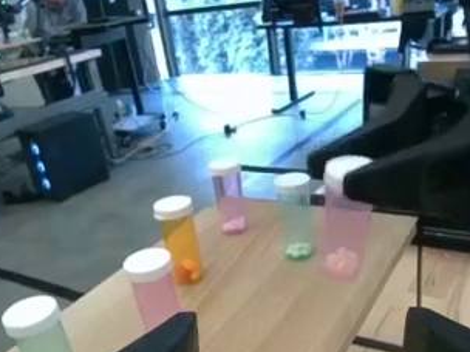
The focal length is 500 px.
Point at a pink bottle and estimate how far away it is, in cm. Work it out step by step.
Location: (147, 266)
Endpoints: (134, 294), (172, 280)
Span in the image = sqrt((172 - 134)^2 + (294 - 280)^2) = 40 px
Physical span: about 2.2 cm
Depth = focal length * physical span / span in the image = 500 * 2.2 / 40 = 27.5 cm
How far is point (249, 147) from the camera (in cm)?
364.0
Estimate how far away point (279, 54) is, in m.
4.714
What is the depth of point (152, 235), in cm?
261.3
